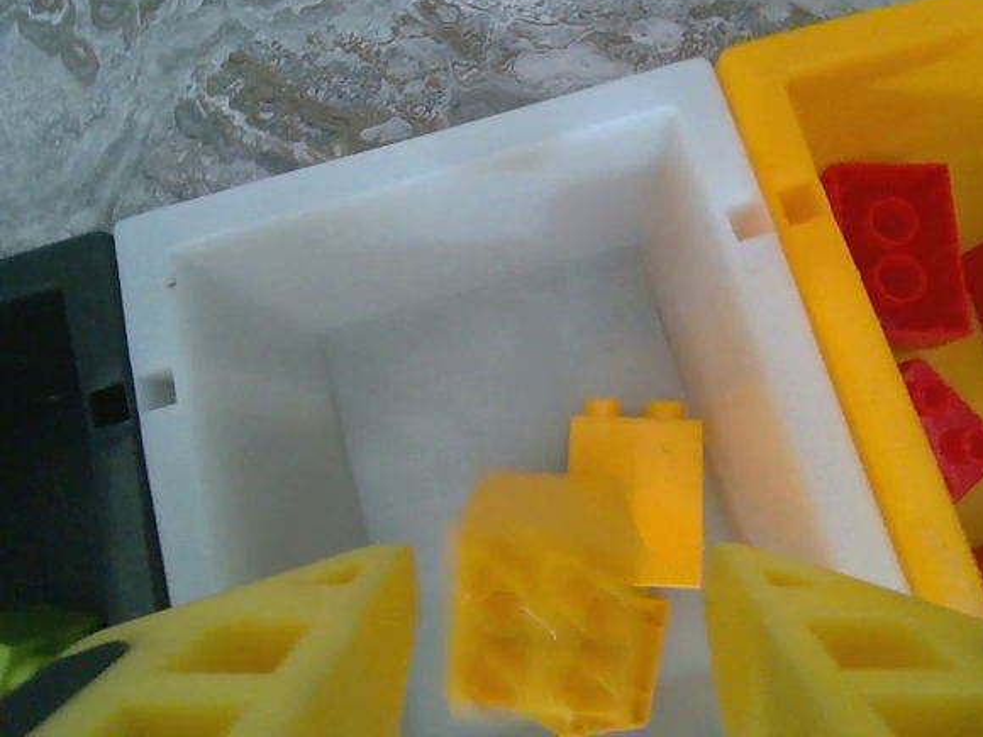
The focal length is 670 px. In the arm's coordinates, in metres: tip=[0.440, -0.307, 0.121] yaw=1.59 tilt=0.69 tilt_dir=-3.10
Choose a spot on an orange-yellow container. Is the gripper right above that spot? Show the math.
Orange-yellow container: at (797, 146)
Going straight down, the gripper lands at: (564, 554)
Gap right in the picture ≈ 0.043 m
Gap up in the picture ≈ 0.075 m
Picture right, in the arm's axes = (cos(yaw), sin(yaw)) = (cos(1.59), sin(1.59)) = (-0.019, 1.000)
Picture up, in the arm's axes = (-sin(yaw), cos(yaw)) = (-1.000, -0.019)
Move = gap right × picture right + gap up × picture up = 0.043 × (-0.019, 1.000) + 0.075 × (-1.000, -0.019) = (-0.076, 0.042) m
New position = tip + move = (0.440, -0.307) + (-0.076, 0.042) = (0.364, -0.265) m
Distance to move = √((-0.076)² + 0.042²) = 0.087 m
Lined up (within 0.02 m)? 0.087 ≥ 0.02, so no
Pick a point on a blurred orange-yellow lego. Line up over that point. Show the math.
Blurred orange-yellow lego: at (551, 619)
Going straight down, the gripper lands at: (564, 554)
Gap right in the picture ≈ -0.003 m
Gap up in the picture ≈ -0.013 m
Picture right, in the arm's axes = (cos(yaw), sin(yaw)) = (cos(1.59), sin(1.59)) = (-0.019, 1.000)
Picture up, in the arm's axes = (-sin(yaw), cos(yaw)) = (-1.000, -0.019)
Move = gap right × picture right + gap up × picture up = -0.003 × (-0.019, 1.000) + (-0.013) × (-1.000, -0.019) = (0.013, -0.003) m
New position = tip + move = (0.440, -0.307) + (0.013, -0.003) = (0.453, -0.310) m
Distance to move = √(0.013² + (-0.003)²) = 0.013 m
Already lined up (within 0.02 m)? 0.013 < 0.02, so yes
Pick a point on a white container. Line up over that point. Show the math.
White container: at (426, 212)
Going straight down, the gripper lands at: (564, 554)
Gap right in the picture ≈ -0.029 m
Gap up in the picture ≈ 0.070 m
Picture right, in the arm's axes = (cos(yaw), sin(yaw)) = (cos(1.59), sin(1.59)) = (-0.019, 1.000)
Picture up, in the arm's axes = (-sin(yaw), cos(yaw)) = (-1.000, -0.019)
Move = gap right × picture right + gap up × picture up = -0.029 × (-0.019, 1.000) + 0.070 × (-1.000, -0.019) = (-0.069, -0.030) m
New position = tip + move = (0.440, -0.307) + (-0.069, -0.030) = (0.371, -0.337) m
Distance to move = √((-0.069)² + (-0.030)²) = 0.075 m
Already lined up (within 0.02 m)? 0.075 ≥ 0.02, so no
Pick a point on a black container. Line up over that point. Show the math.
Black container: at (60, 432)
Going straight down, the gripper lands at: (564, 554)
Gap right in the picture ≈ -0.150 m
Gap up in the picture ≈ 0.030 m
Picture right, in the arm's axes = (cos(yaw), sin(yaw)) = (cos(1.59), sin(1.59)) = (-0.019, 1.000)
Picture up, in the arm's axes = (-sin(yaw), cos(yaw)) = (-1.000, -0.019)
Move = gap right × picture right + gap up × picture up = -0.150 × (-0.019, 1.000) + 0.030 × (-1.000, -0.019) = (-0.027, -0.151) m
New position = tip + move = (0.440, -0.307) + (-0.027, -0.151) = (0.413, -0.458) m
Distance to move = √((-0.027)² + (-0.151)²) = 0.153 m
Already lined up (within 0.02 m)? 0.153 ≥ 0.02, so no
